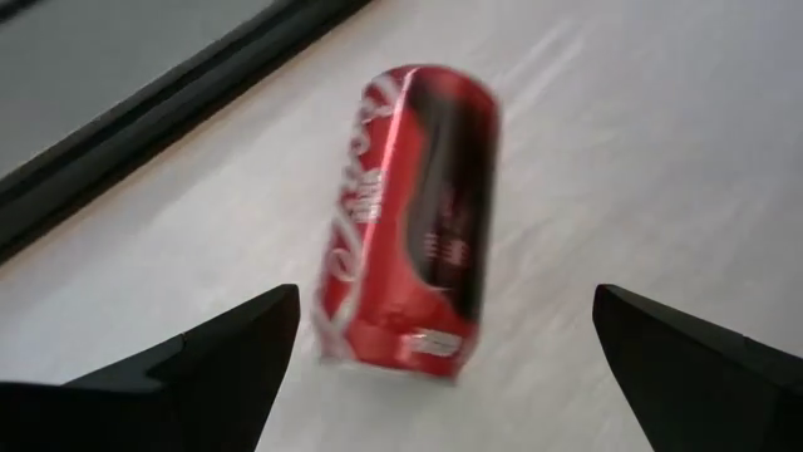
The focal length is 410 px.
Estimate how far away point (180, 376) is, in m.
0.062
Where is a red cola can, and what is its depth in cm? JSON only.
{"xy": [397, 312], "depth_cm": 13.0}
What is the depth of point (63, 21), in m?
0.217
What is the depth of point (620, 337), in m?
0.093
